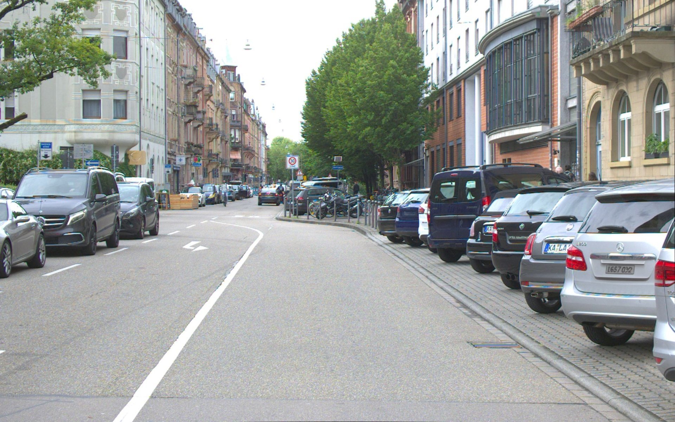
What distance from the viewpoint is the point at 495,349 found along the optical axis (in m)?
12.0

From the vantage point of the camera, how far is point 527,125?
4555cm

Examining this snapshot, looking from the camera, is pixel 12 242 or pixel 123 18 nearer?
pixel 12 242

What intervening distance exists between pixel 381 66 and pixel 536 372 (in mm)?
57387

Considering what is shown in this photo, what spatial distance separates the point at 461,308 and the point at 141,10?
6129 cm

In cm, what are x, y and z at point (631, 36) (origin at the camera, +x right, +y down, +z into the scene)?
(686, -391, 2793)

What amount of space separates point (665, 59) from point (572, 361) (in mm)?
18945

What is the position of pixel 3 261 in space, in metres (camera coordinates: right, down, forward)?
(-5.26, 0.86, 19.11)

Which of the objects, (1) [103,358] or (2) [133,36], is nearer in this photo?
(1) [103,358]

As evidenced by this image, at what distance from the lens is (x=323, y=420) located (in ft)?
26.4

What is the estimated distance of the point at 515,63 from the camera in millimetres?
46827

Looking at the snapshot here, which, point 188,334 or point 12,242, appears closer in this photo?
point 188,334

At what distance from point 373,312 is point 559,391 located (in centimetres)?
577

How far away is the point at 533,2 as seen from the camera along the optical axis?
4863 centimetres

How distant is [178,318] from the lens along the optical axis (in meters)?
13.9

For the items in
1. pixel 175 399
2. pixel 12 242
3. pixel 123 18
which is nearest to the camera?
pixel 175 399

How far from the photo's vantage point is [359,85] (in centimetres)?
6963

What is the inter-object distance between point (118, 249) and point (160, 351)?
1721 centimetres

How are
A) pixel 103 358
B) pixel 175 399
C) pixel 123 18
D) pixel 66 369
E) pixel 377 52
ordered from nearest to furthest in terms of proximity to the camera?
pixel 175 399 < pixel 66 369 < pixel 103 358 < pixel 377 52 < pixel 123 18

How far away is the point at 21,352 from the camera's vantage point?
1087cm

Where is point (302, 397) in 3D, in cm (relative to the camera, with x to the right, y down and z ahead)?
(-24, 140, 894)

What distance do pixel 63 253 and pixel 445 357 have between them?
54.3 ft

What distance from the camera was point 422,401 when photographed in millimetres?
8889
